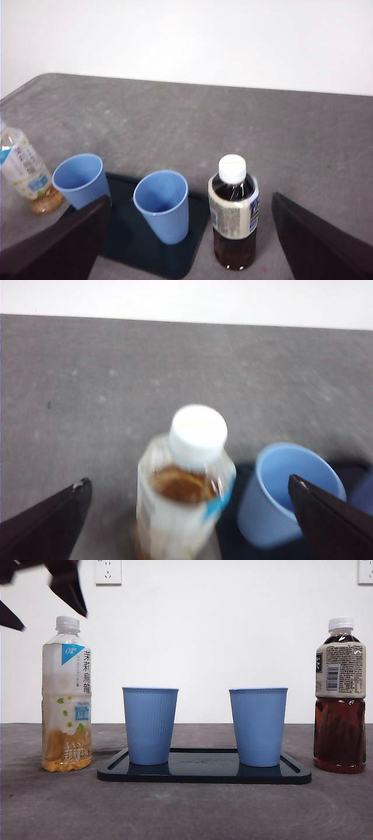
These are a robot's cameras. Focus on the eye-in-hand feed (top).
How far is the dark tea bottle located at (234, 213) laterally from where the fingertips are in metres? right by 0.049 m
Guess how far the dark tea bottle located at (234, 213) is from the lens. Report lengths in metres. 0.301 m
